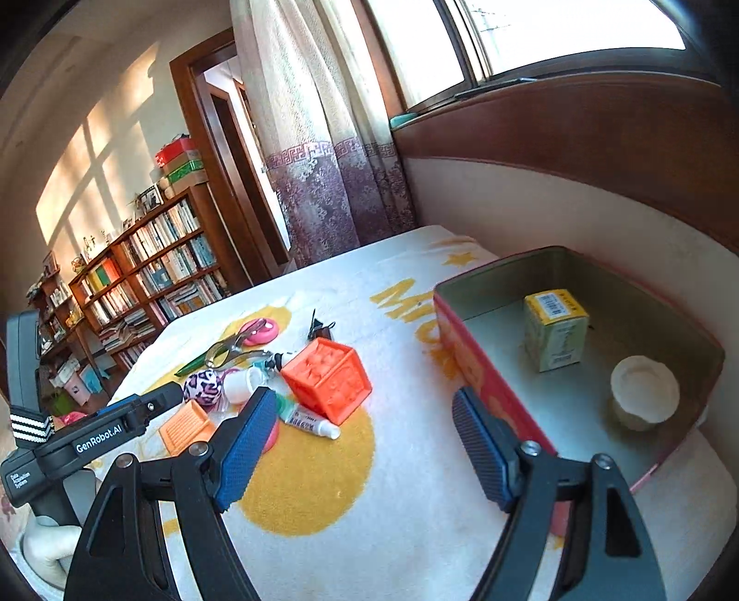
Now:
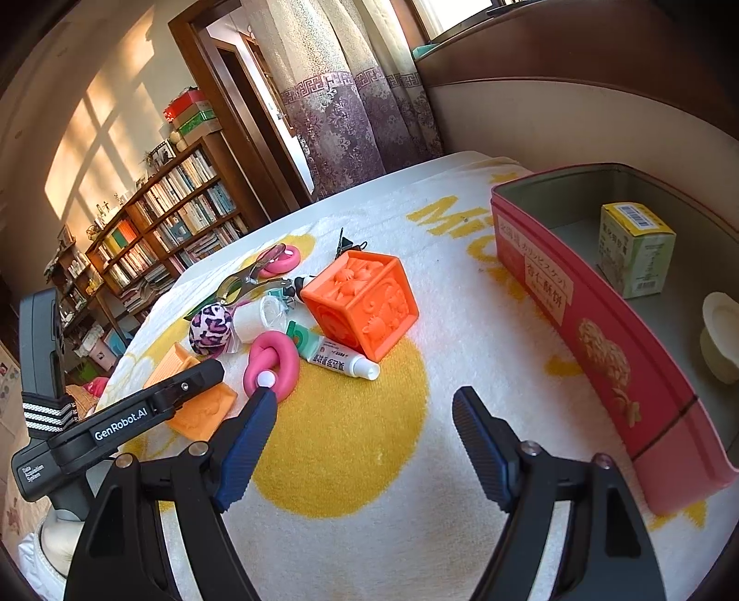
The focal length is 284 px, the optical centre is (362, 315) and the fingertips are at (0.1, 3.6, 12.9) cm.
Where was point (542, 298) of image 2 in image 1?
[467, 377]
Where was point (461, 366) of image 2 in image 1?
[400, 429]
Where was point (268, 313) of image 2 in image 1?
[252, 381]
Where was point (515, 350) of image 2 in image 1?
[442, 418]
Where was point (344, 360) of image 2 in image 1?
[313, 423]
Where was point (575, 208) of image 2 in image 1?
[511, 291]
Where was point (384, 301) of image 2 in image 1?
[344, 380]
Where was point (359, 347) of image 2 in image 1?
[324, 414]
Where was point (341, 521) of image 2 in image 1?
[310, 538]
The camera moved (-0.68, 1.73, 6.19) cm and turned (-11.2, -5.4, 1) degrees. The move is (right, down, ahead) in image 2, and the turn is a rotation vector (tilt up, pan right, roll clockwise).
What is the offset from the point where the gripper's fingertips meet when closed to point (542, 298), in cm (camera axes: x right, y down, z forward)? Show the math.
Match in image 1: (467, 377)
Lens distortion: too large to triangulate
Estimated depth ≈ 15.6 cm
Right of the camera ≈ 11.6 cm
Down from the camera ≈ -1.1 cm
Offset = (right, down, depth) − fingertips = (11.6, -1.1, 15.6) − (0.1, 3.6, 12.9) = (11.5, -4.7, 2.7) cm
Is that point where the fingertips would close? no
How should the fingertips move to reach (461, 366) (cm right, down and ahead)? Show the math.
Match in image 1: (400, 429)
Lens distortion: small
Without the rotation = (400, 429) rotated by (11.2, 5.4, -1) degrees = (426, 369)
Shift in x = 426 − 461 = -35 px
Pixels from centre = 426 − 362 = 64 px
Depth = (focal length × move right − pixels from centre × move ahead) ÷ shift = (284 × (-0.68) − 64 × 6.19) ÷ (-35) = (-193.12 − 396.16) ÷ (-35) = -589.28 ÷ (-35) = 16.8 cm
Right of the camera ≈ 6.1 cm
Down from the camera ≈ 3.2 cm
Offset = (right, down, depth) − fingertips = (6.1, 3.2, 16.8) − (0.1, 3.6, 12.9) = (6.0, -0.4, 3.9) cm
Is that point where the fingertips would close? no
